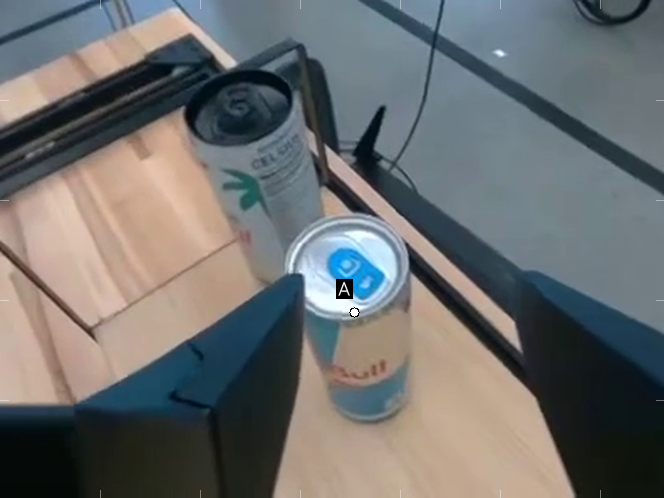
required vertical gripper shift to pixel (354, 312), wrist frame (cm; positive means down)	+6.3
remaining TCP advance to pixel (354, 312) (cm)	9.1
